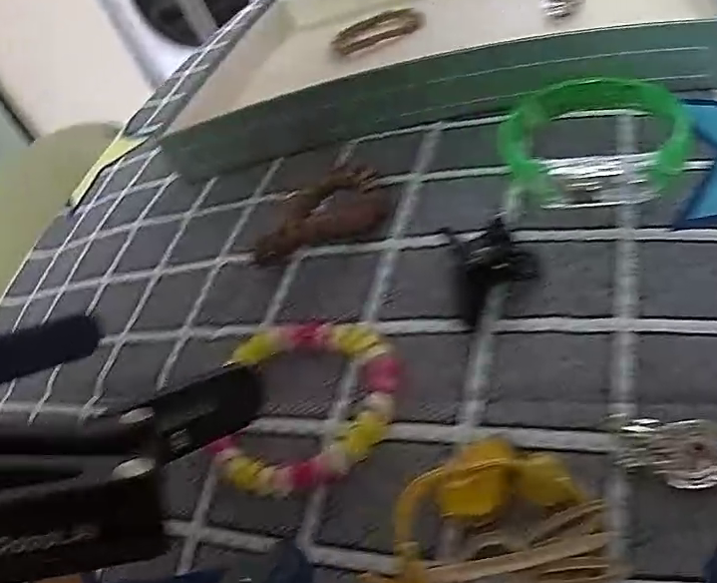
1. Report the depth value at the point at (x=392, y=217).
247mm
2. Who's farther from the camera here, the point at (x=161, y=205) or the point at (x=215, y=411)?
the point at (x=161, y=205)
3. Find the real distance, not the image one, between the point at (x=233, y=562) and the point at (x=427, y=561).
63mm
